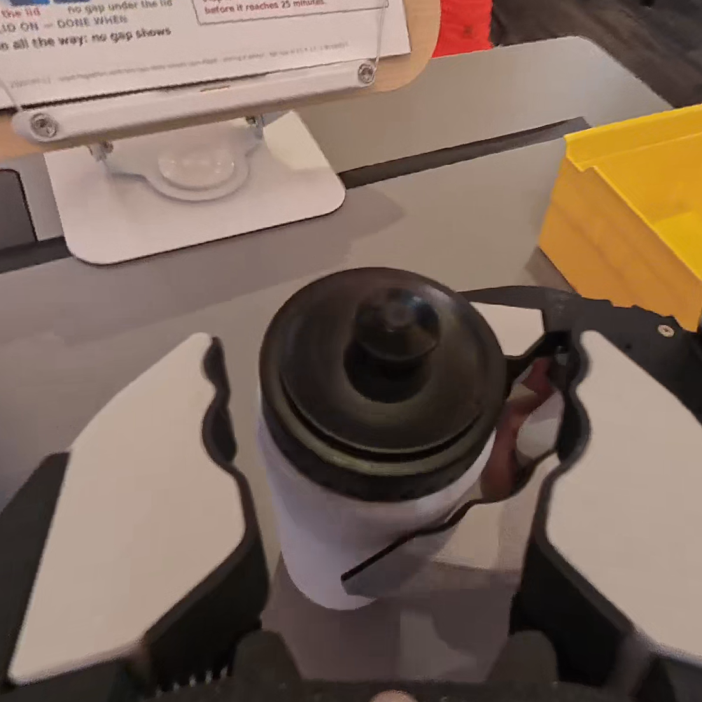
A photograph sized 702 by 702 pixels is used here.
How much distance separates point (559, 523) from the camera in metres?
0.070

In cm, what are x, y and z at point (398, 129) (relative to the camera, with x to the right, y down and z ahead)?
(5.3, -22.8, 53.6)

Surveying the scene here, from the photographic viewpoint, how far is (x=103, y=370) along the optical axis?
36.3 centimetres

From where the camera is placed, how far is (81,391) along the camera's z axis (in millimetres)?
353

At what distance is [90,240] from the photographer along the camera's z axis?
1.383ft

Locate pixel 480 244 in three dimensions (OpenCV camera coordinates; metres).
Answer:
(0.119, -0.094, 0.451)

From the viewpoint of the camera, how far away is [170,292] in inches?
15.82

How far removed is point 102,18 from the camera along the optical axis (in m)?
0.295

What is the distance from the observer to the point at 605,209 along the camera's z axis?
0.354 meters

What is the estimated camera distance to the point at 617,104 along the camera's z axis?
0.593 meters

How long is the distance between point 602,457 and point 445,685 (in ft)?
0.155

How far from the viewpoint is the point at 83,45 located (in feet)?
0.969

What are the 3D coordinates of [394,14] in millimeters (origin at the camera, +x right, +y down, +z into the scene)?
(32, -225, 351)
